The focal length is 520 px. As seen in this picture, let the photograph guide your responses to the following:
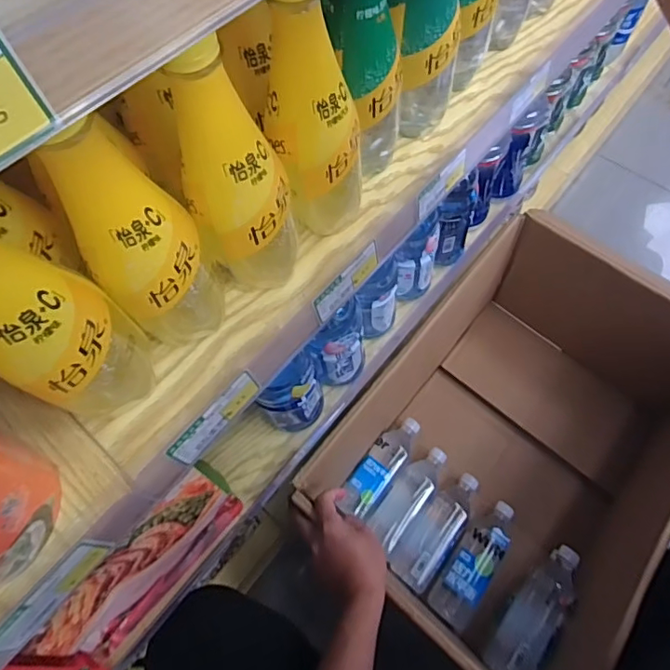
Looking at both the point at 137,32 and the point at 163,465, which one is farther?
the point at 163,465

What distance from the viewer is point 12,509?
30.2 centimetres

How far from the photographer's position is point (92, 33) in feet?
0.44

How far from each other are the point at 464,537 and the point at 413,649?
22.9cm

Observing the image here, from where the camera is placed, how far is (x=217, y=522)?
1.998 feet

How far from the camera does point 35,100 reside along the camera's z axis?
130 millimetres

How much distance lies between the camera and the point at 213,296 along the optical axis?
0.37 metres

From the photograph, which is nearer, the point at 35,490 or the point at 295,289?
the point at 35,490

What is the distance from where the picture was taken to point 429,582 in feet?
2.96

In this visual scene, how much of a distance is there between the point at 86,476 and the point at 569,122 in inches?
31.86

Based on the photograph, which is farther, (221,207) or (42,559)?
(42,559)

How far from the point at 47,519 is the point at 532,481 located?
86.4 cm

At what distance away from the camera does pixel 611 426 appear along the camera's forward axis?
1.02m

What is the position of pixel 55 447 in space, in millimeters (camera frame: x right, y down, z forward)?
(-184, 71, 370)

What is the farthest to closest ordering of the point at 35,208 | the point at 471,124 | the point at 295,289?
the point at 471,124, the point at 295,289, the point at 35,208

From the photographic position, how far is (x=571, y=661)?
702mm

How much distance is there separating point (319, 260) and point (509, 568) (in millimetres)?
783

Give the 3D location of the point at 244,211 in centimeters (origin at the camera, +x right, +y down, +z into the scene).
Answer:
(-5.2, -7.3, 30.0)

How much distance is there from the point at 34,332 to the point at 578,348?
101.5 centimetres

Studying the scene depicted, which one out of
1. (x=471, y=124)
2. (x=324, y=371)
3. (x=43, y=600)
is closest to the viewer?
(x=43, y=600)

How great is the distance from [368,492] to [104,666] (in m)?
0.48

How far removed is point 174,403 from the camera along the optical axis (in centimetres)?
37.6

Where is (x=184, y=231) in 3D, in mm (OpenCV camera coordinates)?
(-85, -61, 298)
